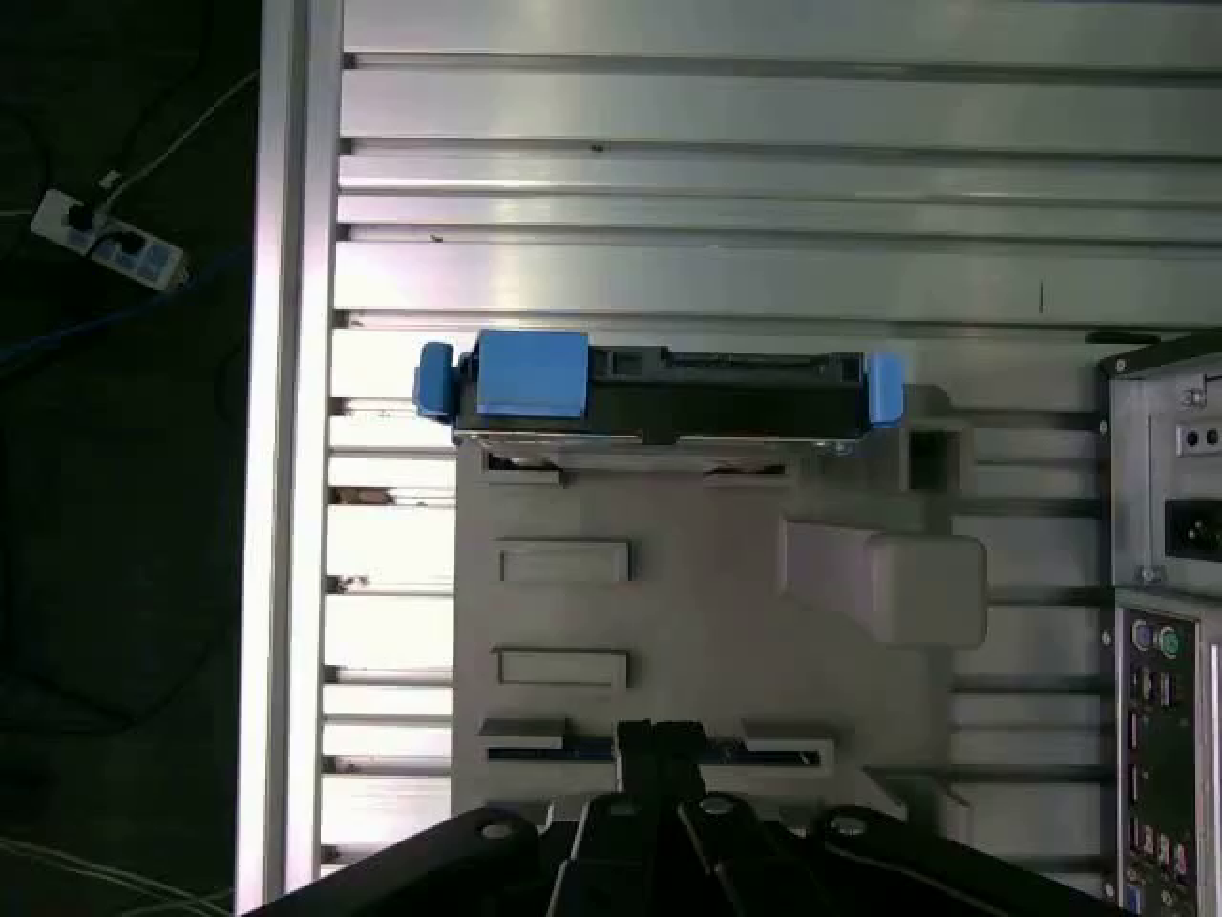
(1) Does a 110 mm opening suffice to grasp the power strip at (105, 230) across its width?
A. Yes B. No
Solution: A
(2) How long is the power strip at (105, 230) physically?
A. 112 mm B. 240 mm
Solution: B
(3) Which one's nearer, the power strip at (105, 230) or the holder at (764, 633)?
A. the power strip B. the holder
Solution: B
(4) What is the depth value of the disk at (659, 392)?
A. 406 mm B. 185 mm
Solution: B
